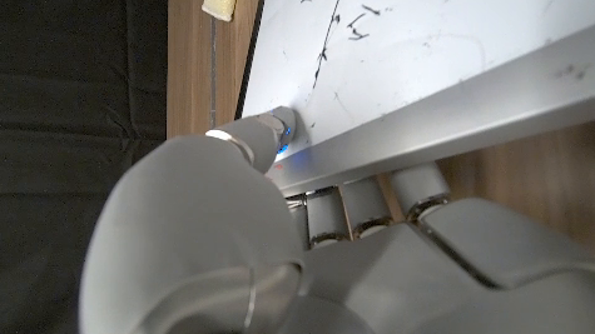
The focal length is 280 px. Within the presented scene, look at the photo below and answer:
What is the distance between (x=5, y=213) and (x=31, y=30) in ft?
1.025

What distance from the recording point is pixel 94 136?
0.548m

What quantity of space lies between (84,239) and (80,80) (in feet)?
0.959

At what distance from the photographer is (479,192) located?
161mm

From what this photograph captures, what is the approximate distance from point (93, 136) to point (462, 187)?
639 millimetres

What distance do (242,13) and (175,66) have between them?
0.294m

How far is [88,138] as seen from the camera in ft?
1.771

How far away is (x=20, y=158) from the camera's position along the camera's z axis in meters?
0.472

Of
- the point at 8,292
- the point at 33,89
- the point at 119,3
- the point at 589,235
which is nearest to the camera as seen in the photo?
the point at 589,235

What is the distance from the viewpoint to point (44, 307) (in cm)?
47.1

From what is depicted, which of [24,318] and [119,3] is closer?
[24,318]

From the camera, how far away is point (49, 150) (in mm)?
499

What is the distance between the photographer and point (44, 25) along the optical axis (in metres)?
0.513

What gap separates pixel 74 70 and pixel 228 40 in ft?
1.207

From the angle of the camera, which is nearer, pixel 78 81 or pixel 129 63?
pixel 78 81

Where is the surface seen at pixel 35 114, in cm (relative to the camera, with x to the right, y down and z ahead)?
(-48.6, -8.9, 49.1)

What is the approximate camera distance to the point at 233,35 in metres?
0.394

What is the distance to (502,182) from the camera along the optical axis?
15.3 centimetres

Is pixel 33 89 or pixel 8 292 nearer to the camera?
pixel 8 292

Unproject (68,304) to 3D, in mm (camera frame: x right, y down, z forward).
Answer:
(-431, 238, 493)

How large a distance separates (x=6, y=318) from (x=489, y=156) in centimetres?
70.4

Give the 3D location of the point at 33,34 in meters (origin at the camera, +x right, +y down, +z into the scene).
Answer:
(-0.496, -0.229, 0.501)

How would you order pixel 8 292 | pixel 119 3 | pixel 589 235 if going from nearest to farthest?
pixel 589 235 → pixel 8 292 → pixel 119 3
